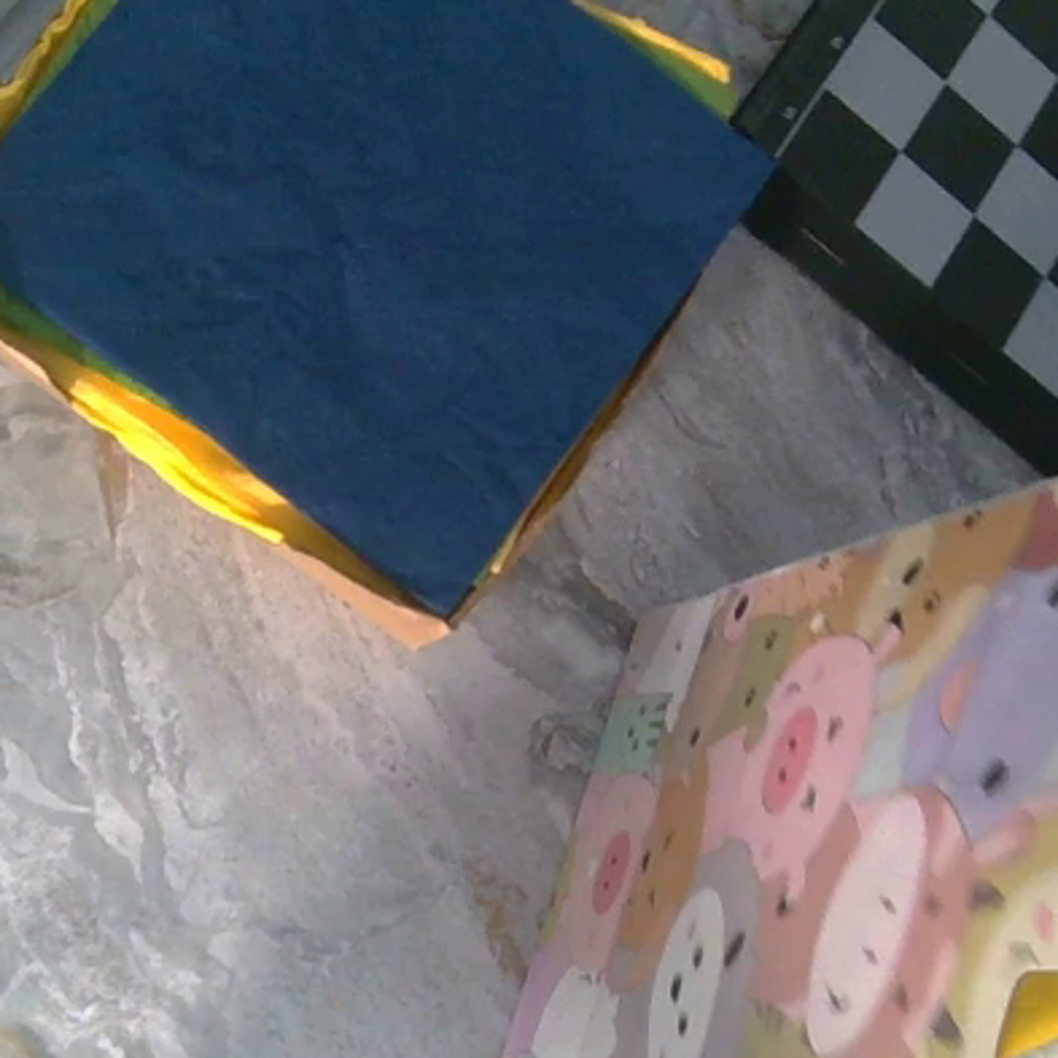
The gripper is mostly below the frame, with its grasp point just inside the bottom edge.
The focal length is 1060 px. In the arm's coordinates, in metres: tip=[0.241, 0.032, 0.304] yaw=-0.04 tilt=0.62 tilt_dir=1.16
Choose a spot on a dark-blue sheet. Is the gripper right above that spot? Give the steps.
Dark-blue sheet: at (383, 235)
Spot straight below the gripper: (254, 846)
Offset right in the image ≈ 0.034 m
Offset up in the image ≈ 0.200 m
Image right, in the arm's axes = (cos(yaw), sin(yaw)) = (cos(-0.04), sin(-0.04)) = (0.999, -0.040)
Image up, in the arm's axes = (-sin(yaw), cos(yaw)) = (0.040, 0.999)
Move = offset right · image right + offset up · image up = 0.034 · (0.999, -0.040) + 0.200 · (0.040, 0.999) = (0.042, 0.198) m
Goal = tip + move = (0.241, 0.032) + (0.042, 0.198) = (0.283, 0.230) m
Distance to move = √(0.042² + 0.198²) = 0.202 m
Lined up (within 0.02 m)? 0.202 ≥ 0.02, so no
